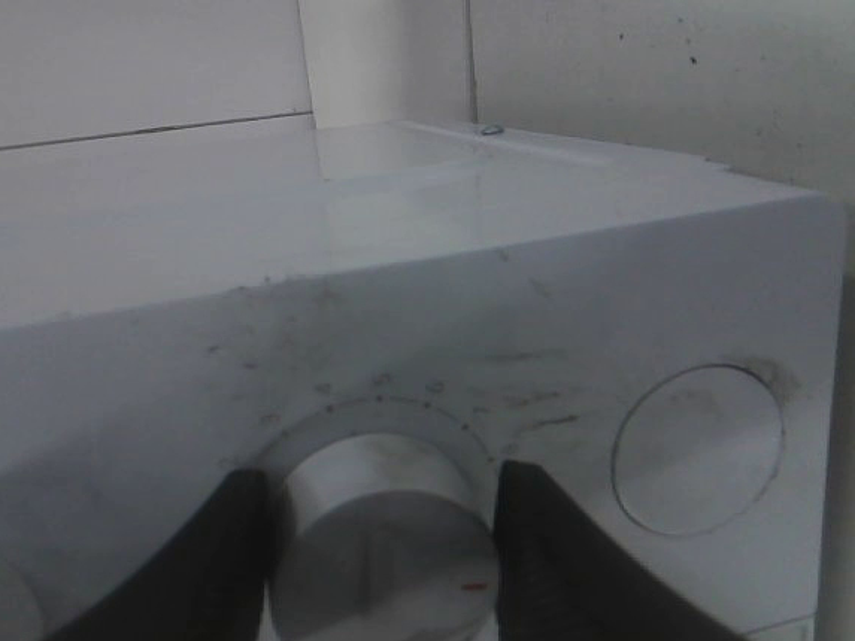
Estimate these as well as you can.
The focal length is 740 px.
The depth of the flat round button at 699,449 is 14.1 centimetres.
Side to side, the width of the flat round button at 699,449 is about 3.5 centimetres.
